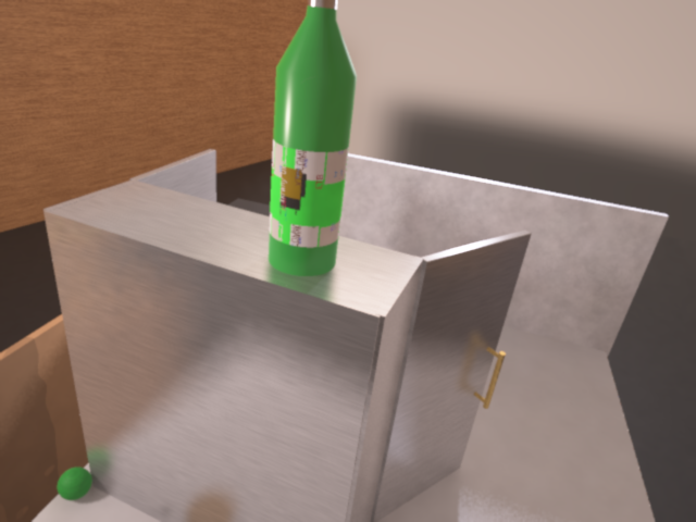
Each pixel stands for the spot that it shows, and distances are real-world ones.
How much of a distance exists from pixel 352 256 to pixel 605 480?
0.861m

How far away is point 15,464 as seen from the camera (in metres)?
1.185

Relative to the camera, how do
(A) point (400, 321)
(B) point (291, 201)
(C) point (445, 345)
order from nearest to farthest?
(B) point (291, 201)
(A) point (400, 321)
(C) point (445, 345)

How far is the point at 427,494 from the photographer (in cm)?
101.3

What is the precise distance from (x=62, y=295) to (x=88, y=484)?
15.62 inches

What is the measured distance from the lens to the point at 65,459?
1.353 meters

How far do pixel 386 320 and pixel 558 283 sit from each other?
3.671 feet

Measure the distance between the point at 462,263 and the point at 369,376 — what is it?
252mm

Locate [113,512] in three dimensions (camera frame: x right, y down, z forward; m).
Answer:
(-0.428, 0.460, 0.903)

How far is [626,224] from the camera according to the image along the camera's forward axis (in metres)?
1.380

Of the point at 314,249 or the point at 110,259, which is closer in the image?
the point at 314,249

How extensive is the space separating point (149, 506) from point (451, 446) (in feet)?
1.913

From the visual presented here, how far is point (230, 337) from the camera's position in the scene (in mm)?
646

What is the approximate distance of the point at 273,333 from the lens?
61.4cm

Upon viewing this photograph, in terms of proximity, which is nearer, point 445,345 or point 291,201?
point 291,201

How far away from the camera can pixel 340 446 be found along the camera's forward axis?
2.119ft

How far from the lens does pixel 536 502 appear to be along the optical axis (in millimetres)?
1024

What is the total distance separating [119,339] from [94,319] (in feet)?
0.163

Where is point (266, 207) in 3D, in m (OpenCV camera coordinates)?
(-0.432, -0.287, 2.635)

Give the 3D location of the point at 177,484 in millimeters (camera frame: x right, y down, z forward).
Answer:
(-285, 375, 829)

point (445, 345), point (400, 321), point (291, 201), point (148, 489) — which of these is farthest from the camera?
point (148, 489)

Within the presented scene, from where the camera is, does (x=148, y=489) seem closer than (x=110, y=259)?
No

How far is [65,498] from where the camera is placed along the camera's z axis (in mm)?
894
